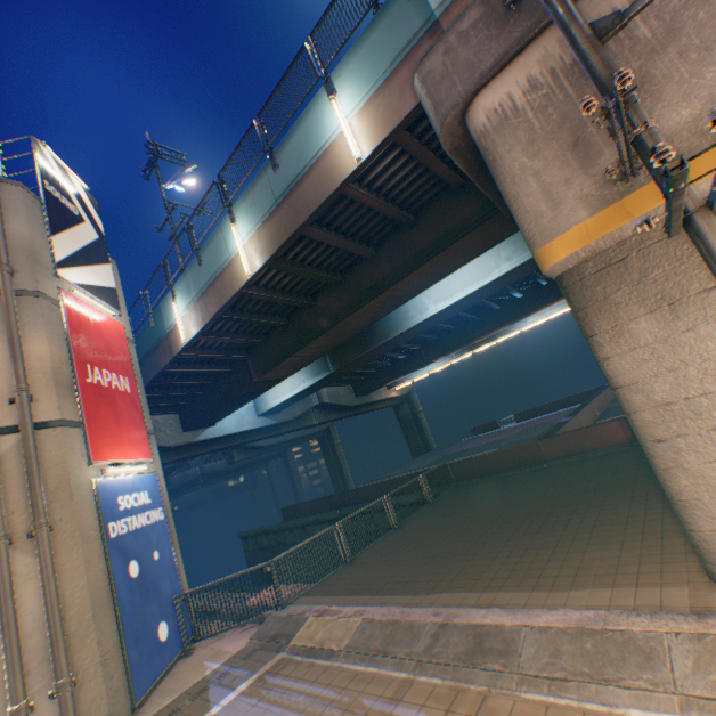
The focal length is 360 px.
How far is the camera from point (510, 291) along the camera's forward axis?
78.1 ft

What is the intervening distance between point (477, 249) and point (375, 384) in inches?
906

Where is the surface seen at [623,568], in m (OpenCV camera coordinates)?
(4.06, 3.22, 5.56)

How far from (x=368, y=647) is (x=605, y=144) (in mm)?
8474

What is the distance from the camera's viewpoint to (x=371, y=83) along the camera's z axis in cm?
826

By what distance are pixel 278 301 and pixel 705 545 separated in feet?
41.0

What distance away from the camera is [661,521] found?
6546 millimetres

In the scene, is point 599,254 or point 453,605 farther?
point 453,605

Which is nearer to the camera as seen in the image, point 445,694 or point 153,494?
point 445,694

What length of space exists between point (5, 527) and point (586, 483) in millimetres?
12907

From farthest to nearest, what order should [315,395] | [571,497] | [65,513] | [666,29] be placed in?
[315,395] → [571,497] → [65,513] → [666,29]

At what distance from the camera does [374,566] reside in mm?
9693

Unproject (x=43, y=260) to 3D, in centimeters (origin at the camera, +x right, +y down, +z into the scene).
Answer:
(-744, -231, 867)

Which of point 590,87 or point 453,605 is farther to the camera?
point 453,605

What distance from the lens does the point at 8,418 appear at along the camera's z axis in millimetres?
6956

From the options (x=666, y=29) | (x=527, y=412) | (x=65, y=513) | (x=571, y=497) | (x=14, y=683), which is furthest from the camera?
(x=527, y=412)

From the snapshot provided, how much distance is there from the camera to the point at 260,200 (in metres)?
11.1

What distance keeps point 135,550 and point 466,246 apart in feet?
39.2

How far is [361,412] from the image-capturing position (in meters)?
37.6

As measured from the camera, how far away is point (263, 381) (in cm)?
1832

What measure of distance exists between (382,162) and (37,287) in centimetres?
856

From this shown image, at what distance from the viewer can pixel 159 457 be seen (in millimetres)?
10873

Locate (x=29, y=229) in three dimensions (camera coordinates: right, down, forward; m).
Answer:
(-7.66, -2.99, 8.53)
